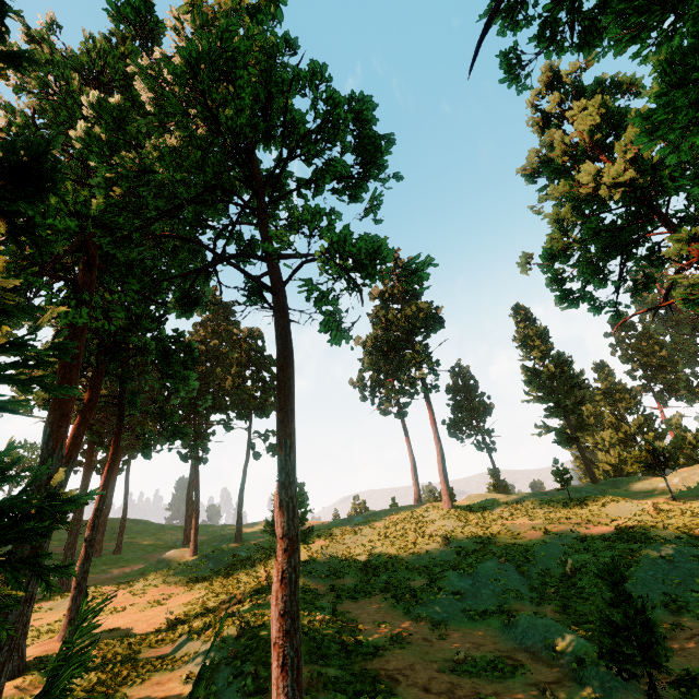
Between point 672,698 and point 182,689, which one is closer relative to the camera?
point 672,698

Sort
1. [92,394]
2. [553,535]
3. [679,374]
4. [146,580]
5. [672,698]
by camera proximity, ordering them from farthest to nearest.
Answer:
[679,374] > [146,580] > [553,535] > [92,394] > [672,698]

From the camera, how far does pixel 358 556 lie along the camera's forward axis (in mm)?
24828

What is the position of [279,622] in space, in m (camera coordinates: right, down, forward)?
(-1.43, 5.55, 7.12)

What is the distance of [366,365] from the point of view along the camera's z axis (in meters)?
40.8

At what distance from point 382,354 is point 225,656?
30412mm

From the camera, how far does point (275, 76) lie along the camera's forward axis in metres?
8.99

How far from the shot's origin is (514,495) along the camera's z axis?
3525 centimetres

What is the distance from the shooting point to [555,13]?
21.7 feet

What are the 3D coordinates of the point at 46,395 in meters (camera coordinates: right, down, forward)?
(-16.48, 2.52, 19.00)

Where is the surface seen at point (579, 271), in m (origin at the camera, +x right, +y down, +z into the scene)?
(10.68, -3.63, 16.23)

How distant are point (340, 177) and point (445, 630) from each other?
1776 centimetres

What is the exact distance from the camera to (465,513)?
95.2ft

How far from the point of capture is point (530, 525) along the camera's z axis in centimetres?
2408

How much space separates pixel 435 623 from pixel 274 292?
50.4ft

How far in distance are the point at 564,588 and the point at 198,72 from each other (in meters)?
23.4

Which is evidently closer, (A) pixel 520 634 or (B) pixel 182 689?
(B) pixel 182 689

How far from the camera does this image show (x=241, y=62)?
6918 mm

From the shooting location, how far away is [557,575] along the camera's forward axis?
58.1 feet

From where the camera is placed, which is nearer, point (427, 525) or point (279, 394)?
point (279, 394)

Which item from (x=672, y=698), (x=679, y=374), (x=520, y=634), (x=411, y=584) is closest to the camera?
(x=672, y=698)

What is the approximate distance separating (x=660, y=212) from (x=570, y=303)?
4.45 meters

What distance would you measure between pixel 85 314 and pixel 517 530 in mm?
26966
